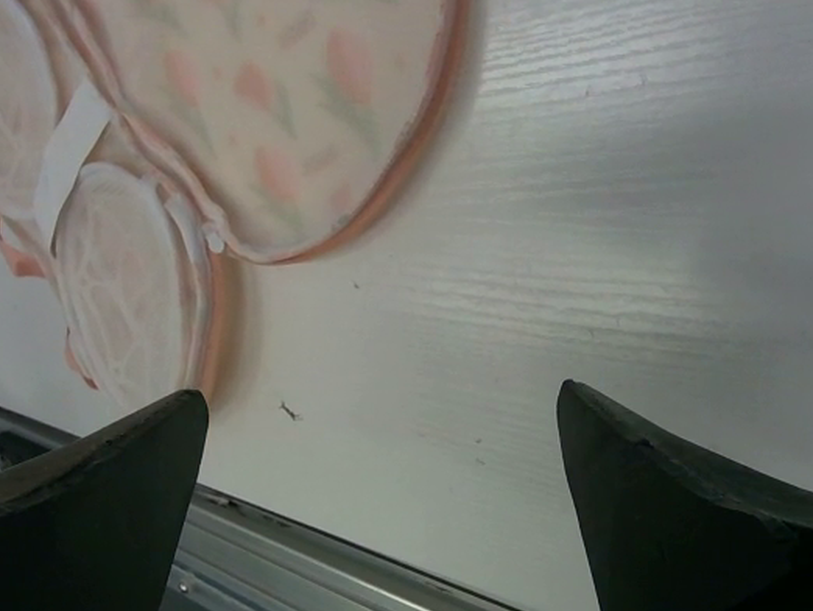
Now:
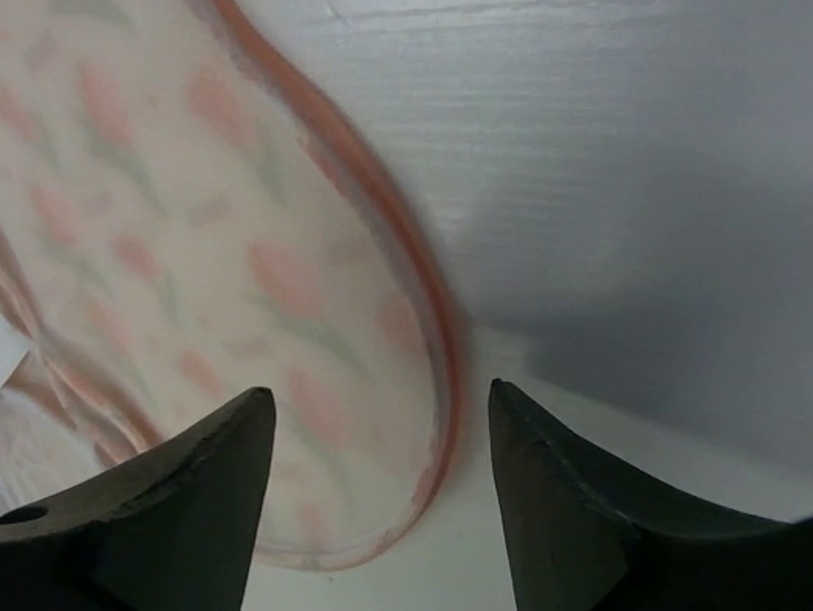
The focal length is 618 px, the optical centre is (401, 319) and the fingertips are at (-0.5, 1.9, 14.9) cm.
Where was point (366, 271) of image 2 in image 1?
out of view
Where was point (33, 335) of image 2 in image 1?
[115, 101]
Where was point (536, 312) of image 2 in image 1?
out of view
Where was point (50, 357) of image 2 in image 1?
[128, 115]
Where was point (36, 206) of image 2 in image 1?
out of view
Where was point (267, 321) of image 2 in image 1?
out of view
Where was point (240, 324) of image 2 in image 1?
[291, 6]
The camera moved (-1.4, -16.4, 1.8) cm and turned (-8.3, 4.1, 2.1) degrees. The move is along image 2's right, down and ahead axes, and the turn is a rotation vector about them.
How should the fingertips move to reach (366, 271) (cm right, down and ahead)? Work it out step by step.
Same point in image 1: out of view, so can't triangulate
Estimated depth ~ 17.0 cm
Right of the camera = (x - centre x) * depth / focal length = (366 - 401) * 17.0 / 618 = -1.0 cm
Down from the camera = (y - centre y) * depth / focal length = (271 - 319) * 17.0 / 618 = -1.3 cm
Offset = (right, down, depth) - fingertips = (-1.0, -1.3, 17.0) - (-0.5, 1.9, 14.9) = (-0.5, -3.2, 2.1) cm
Would the fingertips close on that exact spot? no
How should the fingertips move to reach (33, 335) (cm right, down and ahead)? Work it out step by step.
Same point in image 1: (115, 101)
Lens distortion: small
Corrected for the turn = (115, 101) rotated by (8.3, -4.1, -2.1) degrees = (28, -4)
Parallax in y = -4 - 335 = -339 px
Pixels from centre = -4 - 319 = -323 px
Depth = (focal length * move down - pixels from centre * move ahead) / parallax = (618 * (-16.4) - (-323) * 1.8) / (-339) = (-10135.2 - (-581.4)) / (-339) = -9553.8 / (-339) = 28.2 cm
Right of the camera ~ -17.1 cm
Down from the camera ~ 0.8 cm
Offset = (right, down, depth) - fingertips = (-17.1, 0.8, 28.2) - (-0.5, 1.9, 14.9) = (-16.6, -1.1, 13.3) cm
Would the fingertips close on that exact spot? no
